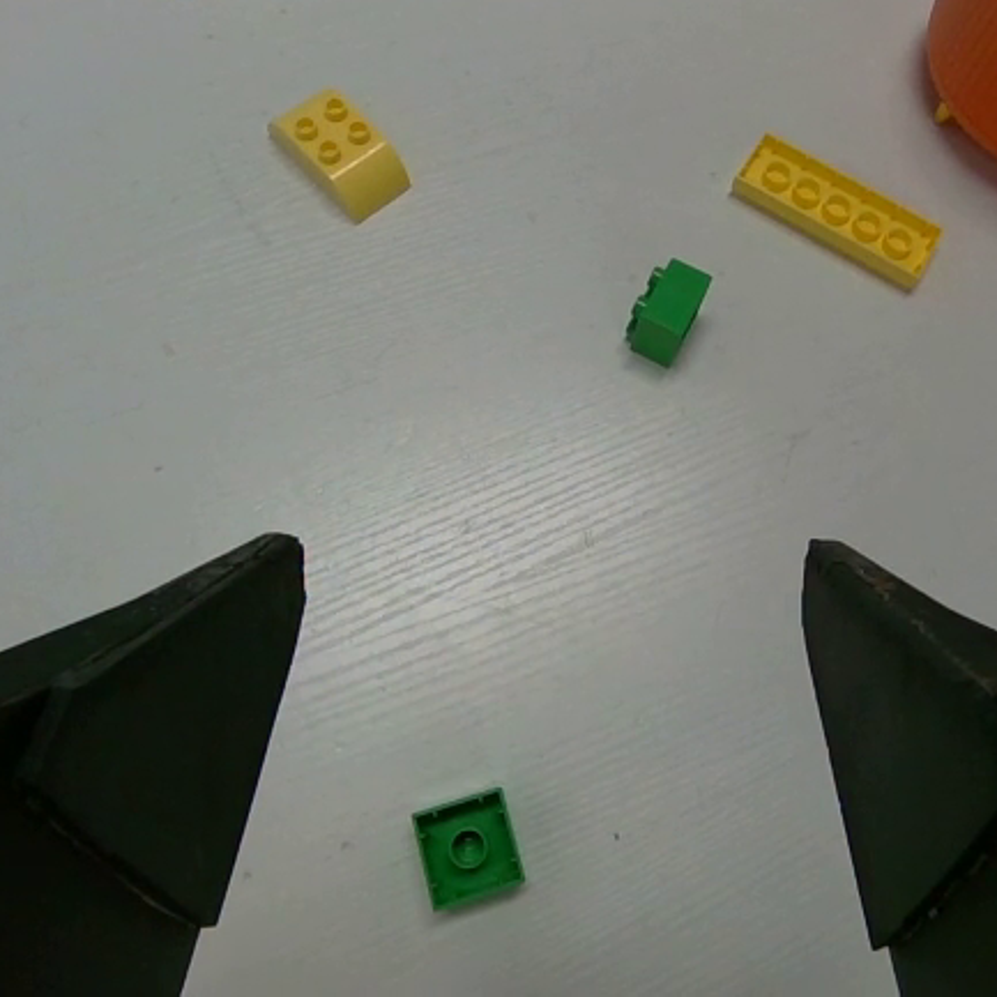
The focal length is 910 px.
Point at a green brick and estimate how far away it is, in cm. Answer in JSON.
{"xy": [661, 316], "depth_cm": 36.6}
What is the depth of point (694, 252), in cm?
41.4
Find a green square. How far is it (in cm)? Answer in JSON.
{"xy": [468, 841], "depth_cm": 31.2}
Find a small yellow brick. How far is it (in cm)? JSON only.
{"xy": [325, 134], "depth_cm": 39.6}
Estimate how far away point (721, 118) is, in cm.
44.1
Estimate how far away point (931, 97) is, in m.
0.46
